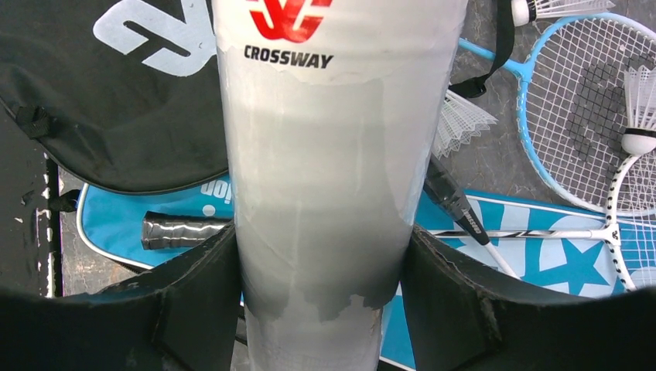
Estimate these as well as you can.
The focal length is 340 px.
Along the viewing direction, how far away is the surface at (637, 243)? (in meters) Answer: About 0.330 m.
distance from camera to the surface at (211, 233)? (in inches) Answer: About 10.1 in.
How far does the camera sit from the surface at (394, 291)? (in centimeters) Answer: About 12.0 cm.
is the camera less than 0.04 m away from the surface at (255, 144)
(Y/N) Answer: N.
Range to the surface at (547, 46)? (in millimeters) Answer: About 321 mm.
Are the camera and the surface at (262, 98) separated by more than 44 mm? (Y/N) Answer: Y.
